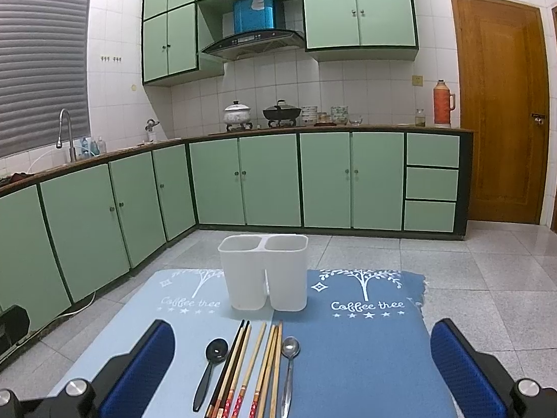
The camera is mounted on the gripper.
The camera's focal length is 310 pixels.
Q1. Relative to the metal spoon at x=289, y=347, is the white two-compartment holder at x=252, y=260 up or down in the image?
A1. up

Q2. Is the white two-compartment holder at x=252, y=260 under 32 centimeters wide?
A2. yes

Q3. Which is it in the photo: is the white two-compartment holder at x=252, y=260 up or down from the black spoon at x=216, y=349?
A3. up

